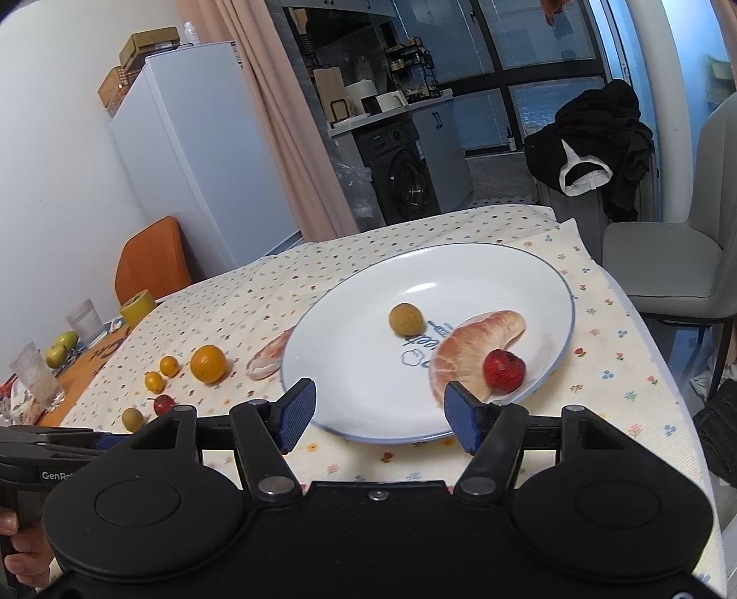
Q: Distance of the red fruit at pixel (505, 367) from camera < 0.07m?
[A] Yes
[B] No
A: B
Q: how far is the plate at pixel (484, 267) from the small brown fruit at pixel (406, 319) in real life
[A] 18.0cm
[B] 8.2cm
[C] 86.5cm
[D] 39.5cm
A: B
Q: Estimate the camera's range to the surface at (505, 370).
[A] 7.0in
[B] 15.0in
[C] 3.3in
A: A
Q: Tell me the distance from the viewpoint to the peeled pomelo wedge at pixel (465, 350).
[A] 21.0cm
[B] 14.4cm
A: A
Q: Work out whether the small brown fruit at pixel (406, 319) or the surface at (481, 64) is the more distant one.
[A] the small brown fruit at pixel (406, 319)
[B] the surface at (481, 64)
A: B
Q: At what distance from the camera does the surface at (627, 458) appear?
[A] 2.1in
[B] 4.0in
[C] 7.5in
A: A
